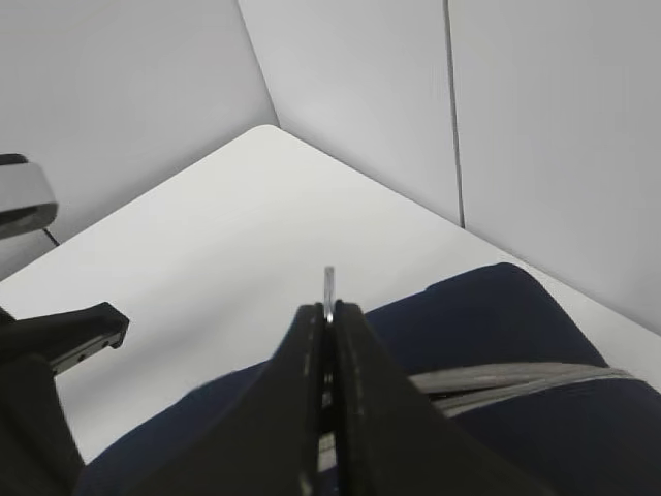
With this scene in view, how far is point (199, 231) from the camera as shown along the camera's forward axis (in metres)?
0.667

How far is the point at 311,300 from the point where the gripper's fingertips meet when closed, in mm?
411

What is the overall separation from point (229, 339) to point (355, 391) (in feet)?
1.503

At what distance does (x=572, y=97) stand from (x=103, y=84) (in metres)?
0.583

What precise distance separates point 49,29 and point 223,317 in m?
0.408

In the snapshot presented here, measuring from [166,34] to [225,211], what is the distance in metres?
0.254

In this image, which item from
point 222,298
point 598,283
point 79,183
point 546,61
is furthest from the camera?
point 79,183

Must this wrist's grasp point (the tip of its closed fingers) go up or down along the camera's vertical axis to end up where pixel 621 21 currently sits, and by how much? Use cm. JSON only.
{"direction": "up", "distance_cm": 14.5}

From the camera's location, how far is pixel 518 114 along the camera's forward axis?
1.297 feet

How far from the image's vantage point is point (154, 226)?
0.702m

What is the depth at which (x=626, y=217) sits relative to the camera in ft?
1.211

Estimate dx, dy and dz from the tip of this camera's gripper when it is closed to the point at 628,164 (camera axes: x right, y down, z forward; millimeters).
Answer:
(200, -69, 222)

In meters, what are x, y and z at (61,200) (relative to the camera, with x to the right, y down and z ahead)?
(-0.387, -0.040, 0.728)

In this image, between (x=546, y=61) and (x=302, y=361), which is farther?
(x=546, y=61)

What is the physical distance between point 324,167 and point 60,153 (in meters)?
0.360

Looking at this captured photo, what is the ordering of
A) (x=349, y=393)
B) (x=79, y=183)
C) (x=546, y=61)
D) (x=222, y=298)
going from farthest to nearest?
(x=79, y=183) > (x=222, y=298) > (x=546, y=61) > (x=349, y=393)

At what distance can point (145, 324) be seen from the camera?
56.3 centimetres

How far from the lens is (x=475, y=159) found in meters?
0.471

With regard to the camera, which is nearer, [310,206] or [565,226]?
[565,226]

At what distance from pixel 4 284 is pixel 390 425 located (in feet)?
2.533

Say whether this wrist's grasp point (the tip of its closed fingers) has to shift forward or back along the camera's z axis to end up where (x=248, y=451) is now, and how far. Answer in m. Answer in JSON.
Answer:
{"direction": "back", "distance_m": 0.057}

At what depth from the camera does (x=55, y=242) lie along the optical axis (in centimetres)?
75.3

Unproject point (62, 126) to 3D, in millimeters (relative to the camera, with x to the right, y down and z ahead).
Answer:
(-359, -136, 678)

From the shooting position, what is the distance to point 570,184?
394 millimetres

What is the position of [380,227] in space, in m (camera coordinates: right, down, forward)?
(0.055, -0.001, 0.583)

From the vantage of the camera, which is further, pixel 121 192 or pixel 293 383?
pixel 121 192

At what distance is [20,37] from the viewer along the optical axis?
1.966 ft
